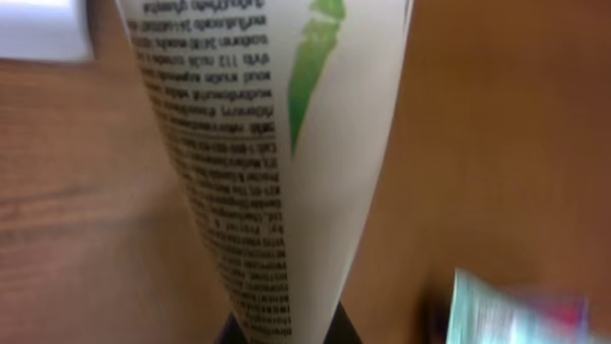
Question: what's the real distance pixel (43, 252) to pixel (453, 127)
Reply in plain English.
Answer: ~0.356 metres

Question: If I'm looking through this camera, how far away is pixel (43, 252)? Reply in plain English.
Answer: That's 0.263 metres.

Question: What is the true 3D distance from pixel (465, 229) to pixel (263, 307)? Reply in plain English.
Answer: Around 0.338 metres, point to point.

Question: Where along the depth axis is pixel (129, 78), counting from the camera? Reply in plain English.
Answer: Depth: 0.294 metres.

Question: farther from camera: pixel (263, 307) or pixel (465, 229)? Reply in plain English.
Answer: Pixel (465, 229).

